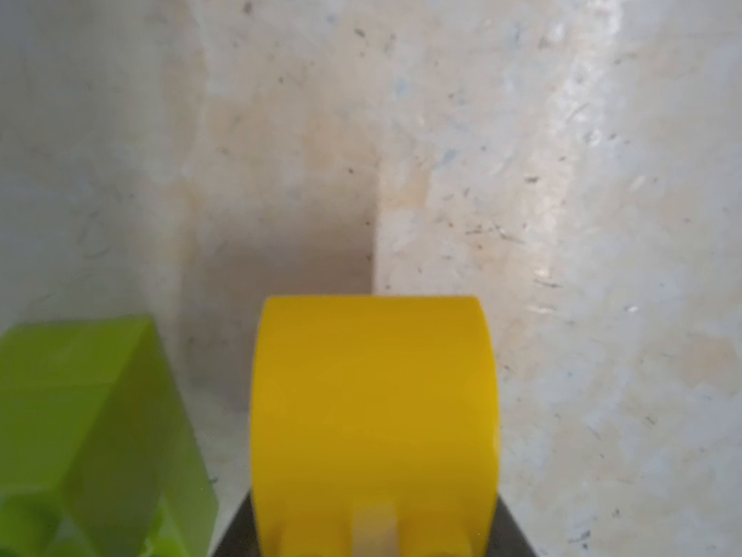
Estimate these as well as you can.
When swapping the lime brick at pixel (46, 429) and the yellow brick at pixel (374, 415), which object travels toward the left of the frame: the yellow brick at pixel (374, 415) or the lime brick at pixel (46, 429)?
A. the lime brick
B. the yellow brick

B.

Taking error as where the robot ended minus where it should be, in image x increasing rightward: if it should be at the yellow brick at pixel (374, 415) but ended at the lime brick at pixel (46, 429), is the error negative or positive?
A. positive
B. negative

B.

